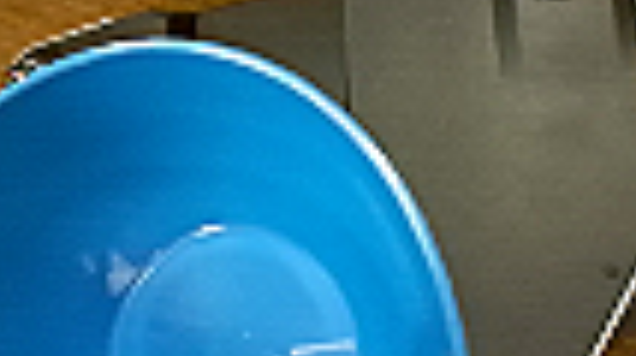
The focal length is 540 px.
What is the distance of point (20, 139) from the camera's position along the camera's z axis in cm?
15.8

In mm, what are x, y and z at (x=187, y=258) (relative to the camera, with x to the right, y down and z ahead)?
(-44, 27, 185)

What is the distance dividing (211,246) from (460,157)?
27.0cm

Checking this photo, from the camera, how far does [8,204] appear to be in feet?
0.54

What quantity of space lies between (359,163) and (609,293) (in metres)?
0.30

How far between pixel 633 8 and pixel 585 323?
229 millimetres

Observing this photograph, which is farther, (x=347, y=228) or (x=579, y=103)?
(x=579, y=103)

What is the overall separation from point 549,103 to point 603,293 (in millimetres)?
141

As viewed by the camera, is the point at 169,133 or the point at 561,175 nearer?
the point at 169,133

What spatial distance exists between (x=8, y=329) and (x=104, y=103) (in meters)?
0.08

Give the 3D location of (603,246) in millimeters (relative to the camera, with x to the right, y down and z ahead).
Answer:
(196, 47, 358)

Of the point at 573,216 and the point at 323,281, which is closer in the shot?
the point at 323,281

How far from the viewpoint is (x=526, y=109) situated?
1.298 feet

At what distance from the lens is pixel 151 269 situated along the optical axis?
0.611 feet

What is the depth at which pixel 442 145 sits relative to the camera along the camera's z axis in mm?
415

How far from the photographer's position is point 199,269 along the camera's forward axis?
0.18 m

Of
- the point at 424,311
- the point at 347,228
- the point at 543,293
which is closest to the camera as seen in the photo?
the point at 424,311

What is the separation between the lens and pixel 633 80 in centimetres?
37.2

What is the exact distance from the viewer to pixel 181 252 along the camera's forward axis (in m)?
0.19

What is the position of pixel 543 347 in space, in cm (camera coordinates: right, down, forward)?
(15.4, 11.6, 35.7)

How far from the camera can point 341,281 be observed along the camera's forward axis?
0.16 meters

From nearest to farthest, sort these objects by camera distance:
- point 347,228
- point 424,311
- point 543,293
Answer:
1. point 424,311
2. point 347,228
3. point 543,293

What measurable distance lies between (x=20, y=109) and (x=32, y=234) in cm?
4.2
